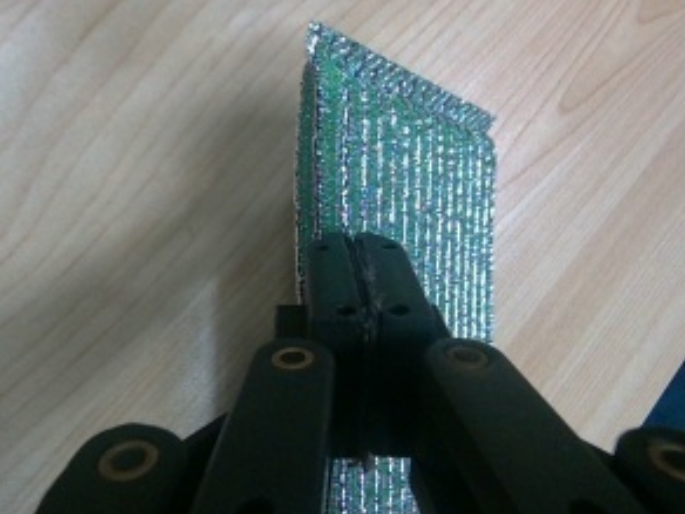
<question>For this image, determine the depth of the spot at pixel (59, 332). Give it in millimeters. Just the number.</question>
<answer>128</answer>
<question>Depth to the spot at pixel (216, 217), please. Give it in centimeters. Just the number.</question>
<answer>14.5</answer>
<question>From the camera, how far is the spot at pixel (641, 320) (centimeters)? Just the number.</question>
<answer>22.1</answer>
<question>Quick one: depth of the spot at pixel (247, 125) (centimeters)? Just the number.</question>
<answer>14.8</answer>
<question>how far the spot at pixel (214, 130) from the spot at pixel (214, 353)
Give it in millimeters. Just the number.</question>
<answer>64</answer>
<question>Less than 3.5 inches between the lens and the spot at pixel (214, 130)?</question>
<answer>No</answer>
